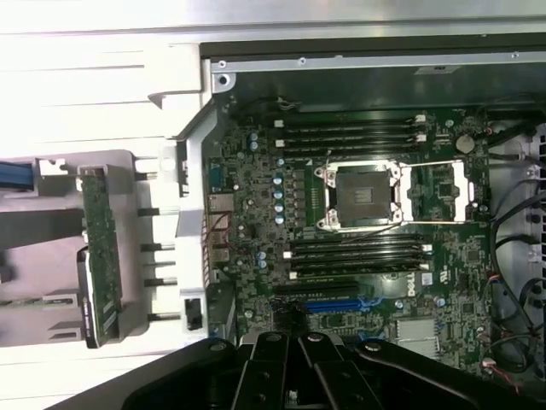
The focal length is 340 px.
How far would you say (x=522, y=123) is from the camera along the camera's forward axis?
37.6 cm

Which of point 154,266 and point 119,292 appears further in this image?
point 154,266

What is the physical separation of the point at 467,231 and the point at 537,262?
0.096 meters

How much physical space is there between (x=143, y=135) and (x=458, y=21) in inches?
14.91

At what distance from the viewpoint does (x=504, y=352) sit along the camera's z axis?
37.0 cm

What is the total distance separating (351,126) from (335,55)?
15.5cm

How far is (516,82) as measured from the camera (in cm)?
27.2

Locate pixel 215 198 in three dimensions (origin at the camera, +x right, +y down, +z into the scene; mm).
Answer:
(-55, -10, 327)

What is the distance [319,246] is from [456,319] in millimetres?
175

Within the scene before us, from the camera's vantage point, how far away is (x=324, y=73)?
8.73 inches

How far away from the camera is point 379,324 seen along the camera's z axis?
366mm

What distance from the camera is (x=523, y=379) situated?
36.4 centimetres

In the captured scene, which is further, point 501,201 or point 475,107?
point 475,107

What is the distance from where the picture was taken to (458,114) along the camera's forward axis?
361 millimetres

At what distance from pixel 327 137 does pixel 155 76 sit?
0.199m

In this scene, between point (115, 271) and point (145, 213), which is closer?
point (115, 271)

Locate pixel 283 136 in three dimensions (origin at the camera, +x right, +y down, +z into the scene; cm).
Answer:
(1.2, -7.5, 34.9)

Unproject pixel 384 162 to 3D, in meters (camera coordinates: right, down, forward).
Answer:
(0.120, -0.049, 0.359)

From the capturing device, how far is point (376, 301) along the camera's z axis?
35.3cm

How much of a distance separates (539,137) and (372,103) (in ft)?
0.667

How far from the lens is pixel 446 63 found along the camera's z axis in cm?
21.0
